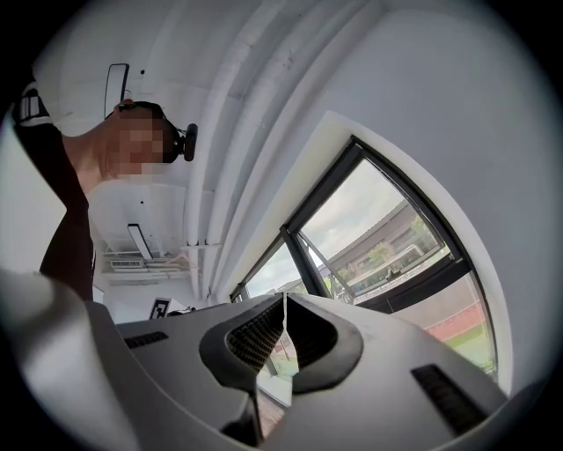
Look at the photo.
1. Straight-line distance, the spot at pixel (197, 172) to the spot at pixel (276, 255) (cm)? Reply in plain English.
108.8 centimeters or so.
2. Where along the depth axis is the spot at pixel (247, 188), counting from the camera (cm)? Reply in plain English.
That's 97.3 centimeters.
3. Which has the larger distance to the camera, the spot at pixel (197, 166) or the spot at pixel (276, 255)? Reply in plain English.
The spot at pixel (276, 255) is further.
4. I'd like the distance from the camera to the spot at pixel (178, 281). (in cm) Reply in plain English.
271.4 centimeters or so.
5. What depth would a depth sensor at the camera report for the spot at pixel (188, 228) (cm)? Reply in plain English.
Close to 101.6 centimeters.
